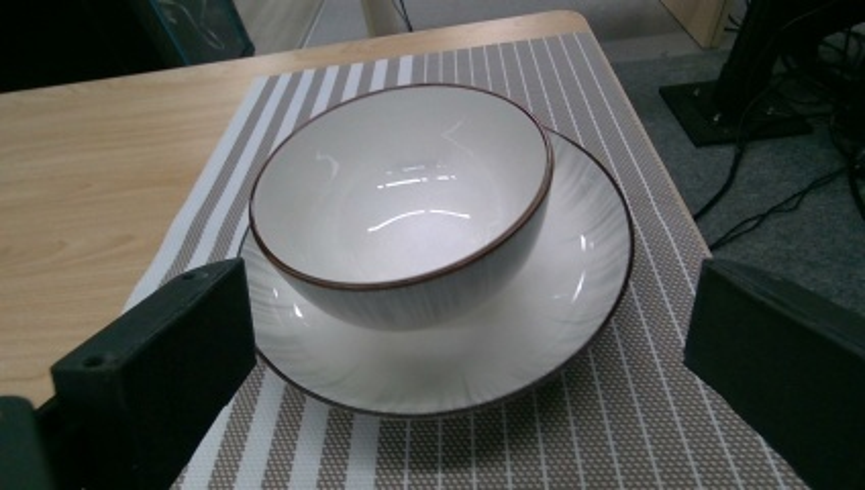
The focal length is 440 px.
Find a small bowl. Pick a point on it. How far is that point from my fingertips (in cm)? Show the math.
Where the fingertips would meet: pixel (466, 278), depth ≈ 11.2 cm
Small bowl: pixel (431, 148), depth ≈ 21.4 cm
Forward = object depth - fingertip depth = 21.4 - 11.2 = 10.2 cm
Right of the fingertips ≈ -0.8 cm
Down from the fingertips ≈ -5.6 cm
Total distance = √(forward² + right² + down²) = √(10.2² + (-0.8)² + (-5.6)²) = 11.7 cm
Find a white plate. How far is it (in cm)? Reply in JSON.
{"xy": [445, 368], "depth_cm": 18.7}
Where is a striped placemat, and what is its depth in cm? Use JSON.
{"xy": [623, 425], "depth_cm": 16.8}
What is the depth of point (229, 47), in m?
1.784
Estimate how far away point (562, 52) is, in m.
0.362
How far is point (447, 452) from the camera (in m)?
0.171
